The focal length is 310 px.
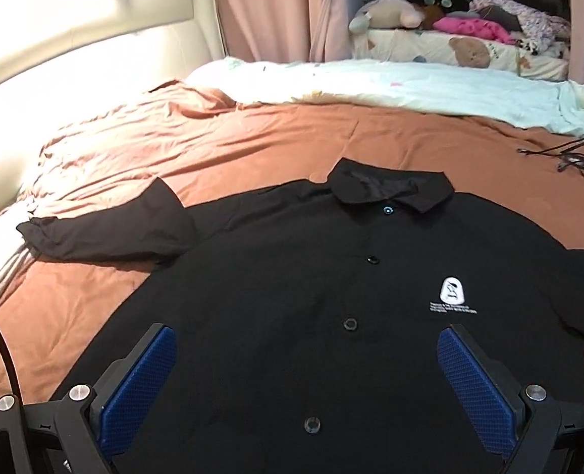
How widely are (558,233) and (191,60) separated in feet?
5.742

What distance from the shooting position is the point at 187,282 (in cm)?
43.1

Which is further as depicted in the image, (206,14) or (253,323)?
(206,14)

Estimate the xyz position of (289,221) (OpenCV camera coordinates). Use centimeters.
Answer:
(-0.3, -2.5, 51.9)

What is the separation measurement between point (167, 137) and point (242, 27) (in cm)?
102.4

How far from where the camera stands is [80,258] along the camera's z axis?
50.2 centimetres

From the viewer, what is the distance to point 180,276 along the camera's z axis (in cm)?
44.2

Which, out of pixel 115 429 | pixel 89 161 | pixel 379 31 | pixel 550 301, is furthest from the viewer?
pixel 379 31

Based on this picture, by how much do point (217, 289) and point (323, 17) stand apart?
1.530 meters

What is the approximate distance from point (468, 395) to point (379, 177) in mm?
524

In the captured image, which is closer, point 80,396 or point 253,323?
point 80,396

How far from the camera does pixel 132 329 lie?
375 millimetres

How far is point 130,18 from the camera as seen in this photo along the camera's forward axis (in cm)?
107.6

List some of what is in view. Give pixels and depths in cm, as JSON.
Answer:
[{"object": "black long-sleeved button shirt", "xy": [309, 299], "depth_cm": 38.3}, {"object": "pale green blanket", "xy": [410, 87], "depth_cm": 105.6}, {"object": "brown bedspread", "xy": [259, 138], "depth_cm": 86.6}]

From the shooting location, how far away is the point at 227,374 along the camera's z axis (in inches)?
12.24

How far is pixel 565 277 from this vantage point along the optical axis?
13.09 inches

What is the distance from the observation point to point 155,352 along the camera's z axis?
0.327ft

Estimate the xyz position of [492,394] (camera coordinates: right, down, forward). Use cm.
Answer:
(5.5, 4.4, 6.9)
